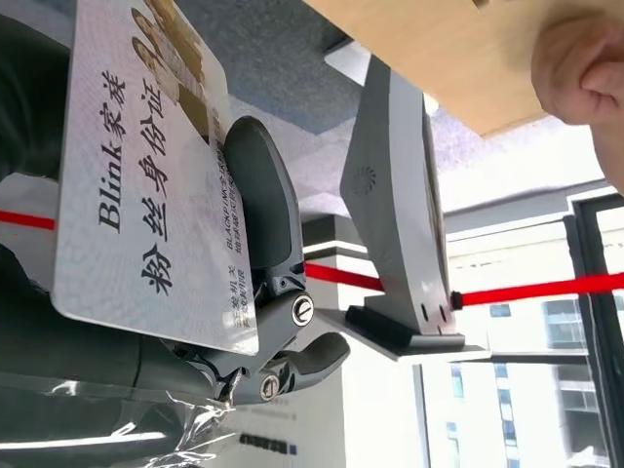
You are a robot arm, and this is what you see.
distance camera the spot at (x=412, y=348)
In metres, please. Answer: 1.033 metres.
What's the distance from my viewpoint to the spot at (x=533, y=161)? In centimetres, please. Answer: 254.4 centimetres.
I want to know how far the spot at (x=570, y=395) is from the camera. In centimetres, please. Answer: 302.4 centimetres.
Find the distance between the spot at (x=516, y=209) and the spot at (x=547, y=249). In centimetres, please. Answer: 38.6 centimetres.
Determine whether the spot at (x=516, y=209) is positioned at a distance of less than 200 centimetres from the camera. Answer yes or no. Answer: No.
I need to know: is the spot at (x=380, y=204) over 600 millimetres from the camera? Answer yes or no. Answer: Yes.
